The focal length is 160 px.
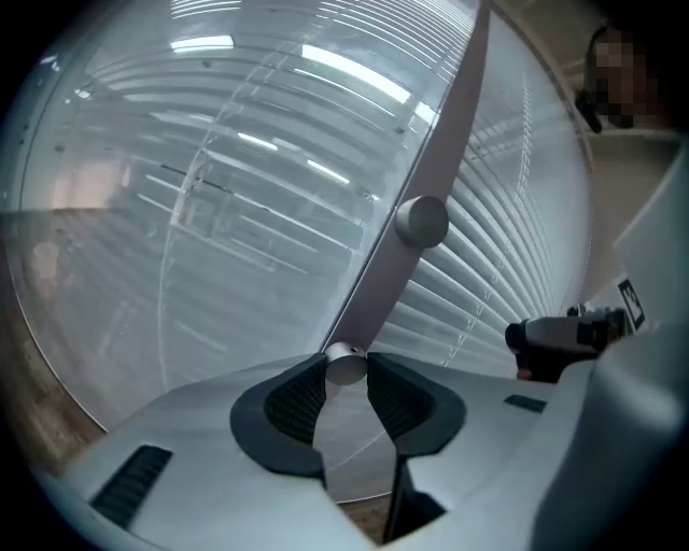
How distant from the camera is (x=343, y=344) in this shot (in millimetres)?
100

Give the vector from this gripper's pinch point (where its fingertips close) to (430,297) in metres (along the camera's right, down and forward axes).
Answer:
(0.073, -0.031, 0.033)

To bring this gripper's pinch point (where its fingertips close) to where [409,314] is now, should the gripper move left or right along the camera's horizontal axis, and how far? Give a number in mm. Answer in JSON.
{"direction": "right", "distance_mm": 52}

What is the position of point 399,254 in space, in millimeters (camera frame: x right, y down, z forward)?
(37, -13, 104)

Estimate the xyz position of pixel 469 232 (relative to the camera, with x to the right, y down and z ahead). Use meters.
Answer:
(0.125, -0.041, 0.137)

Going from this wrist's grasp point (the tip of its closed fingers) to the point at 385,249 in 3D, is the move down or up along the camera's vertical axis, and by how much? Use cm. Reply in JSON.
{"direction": "up", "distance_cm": 7.0}

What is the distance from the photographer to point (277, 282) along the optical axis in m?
0.114

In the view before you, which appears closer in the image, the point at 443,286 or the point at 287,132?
the point at 287,132

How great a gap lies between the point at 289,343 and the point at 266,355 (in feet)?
0.085

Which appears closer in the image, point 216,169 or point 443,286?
point 216,169

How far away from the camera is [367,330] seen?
0.346 ft

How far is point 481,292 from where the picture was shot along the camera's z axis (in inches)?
6.39

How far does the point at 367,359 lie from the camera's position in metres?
0.093

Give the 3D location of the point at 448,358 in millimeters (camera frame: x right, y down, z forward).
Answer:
(137, 113, 179)

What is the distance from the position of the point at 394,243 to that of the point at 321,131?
0.305 feet

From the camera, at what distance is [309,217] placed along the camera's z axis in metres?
0.105

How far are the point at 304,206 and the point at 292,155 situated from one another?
3.6cm

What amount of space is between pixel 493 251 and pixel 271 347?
0.843ft

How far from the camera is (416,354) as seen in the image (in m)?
0.161

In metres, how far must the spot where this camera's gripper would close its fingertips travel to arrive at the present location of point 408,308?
0.063

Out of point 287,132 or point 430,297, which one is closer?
point 287,132

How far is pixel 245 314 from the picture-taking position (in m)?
0.116

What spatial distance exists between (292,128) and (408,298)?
16.0cm

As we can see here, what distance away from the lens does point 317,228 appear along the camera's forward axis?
108 mm

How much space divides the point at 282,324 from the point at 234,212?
91 mm
